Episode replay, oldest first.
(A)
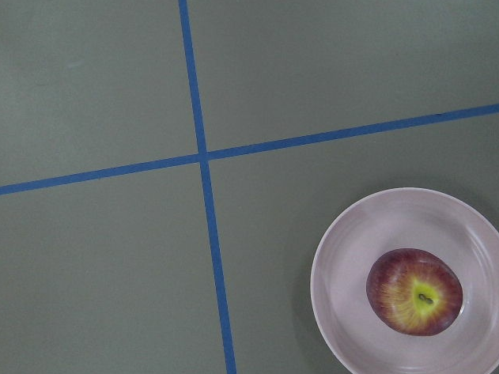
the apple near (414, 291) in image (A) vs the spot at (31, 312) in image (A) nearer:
apple near (414, 291) in image (A)
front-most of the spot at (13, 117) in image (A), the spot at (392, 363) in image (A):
spot at (392, 363) in image (A)
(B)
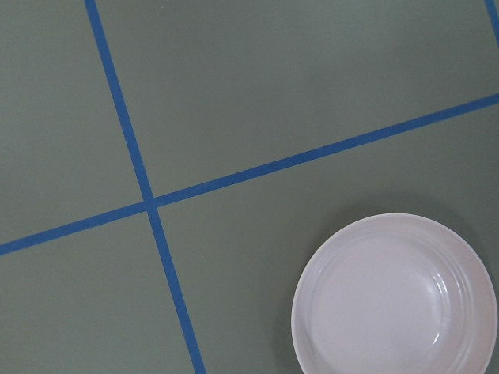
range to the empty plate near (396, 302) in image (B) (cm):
37
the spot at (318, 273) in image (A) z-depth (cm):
38
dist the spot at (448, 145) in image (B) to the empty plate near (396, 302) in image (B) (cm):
17
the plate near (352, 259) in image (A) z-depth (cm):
39
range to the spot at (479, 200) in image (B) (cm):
38
